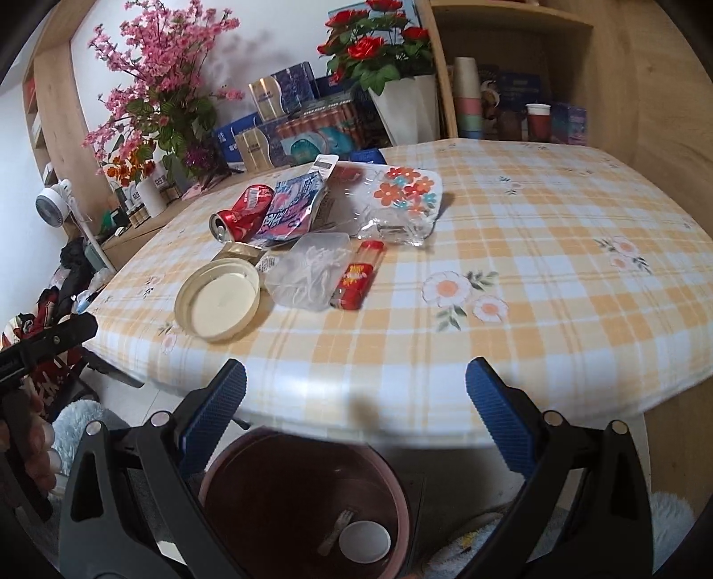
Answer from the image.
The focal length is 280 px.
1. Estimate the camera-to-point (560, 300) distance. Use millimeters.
around 163 millimetres
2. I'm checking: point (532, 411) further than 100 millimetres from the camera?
nope
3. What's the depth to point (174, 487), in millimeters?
around 39 millimetres
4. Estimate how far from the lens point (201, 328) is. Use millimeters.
around 223 millimetres
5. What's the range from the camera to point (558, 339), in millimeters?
around 142 millimetres
